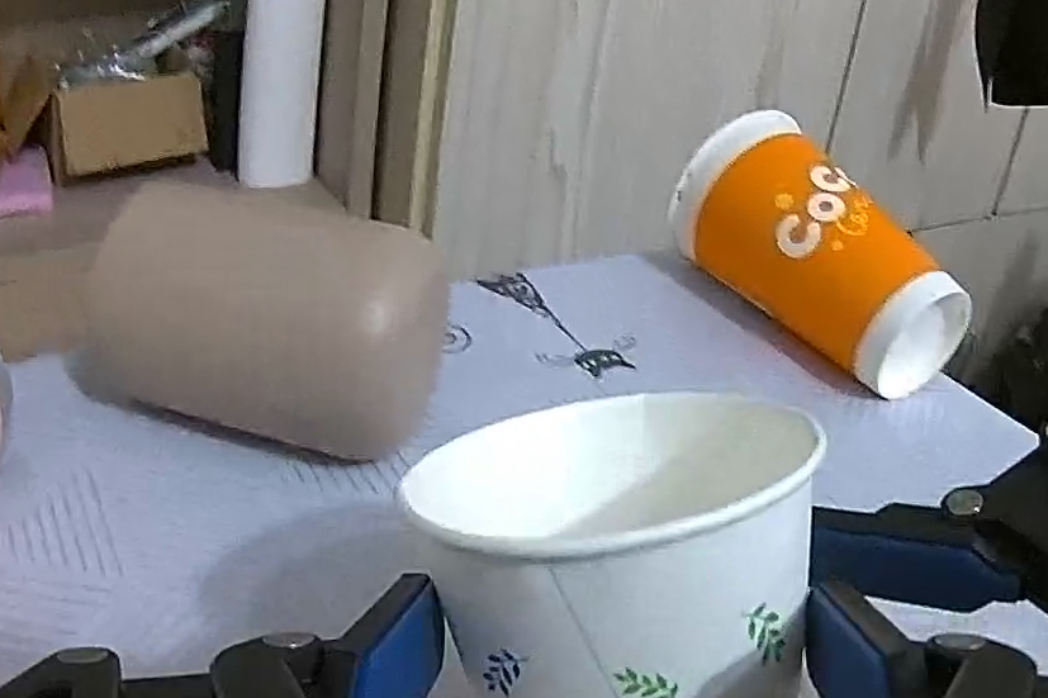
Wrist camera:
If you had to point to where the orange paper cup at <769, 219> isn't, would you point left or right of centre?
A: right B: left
B
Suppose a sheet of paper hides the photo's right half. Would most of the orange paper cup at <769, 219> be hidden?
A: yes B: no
A
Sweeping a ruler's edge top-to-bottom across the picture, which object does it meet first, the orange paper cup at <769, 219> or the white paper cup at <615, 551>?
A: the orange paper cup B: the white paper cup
A
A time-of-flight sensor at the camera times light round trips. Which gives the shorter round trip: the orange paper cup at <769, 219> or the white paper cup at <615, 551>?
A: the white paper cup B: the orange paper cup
A
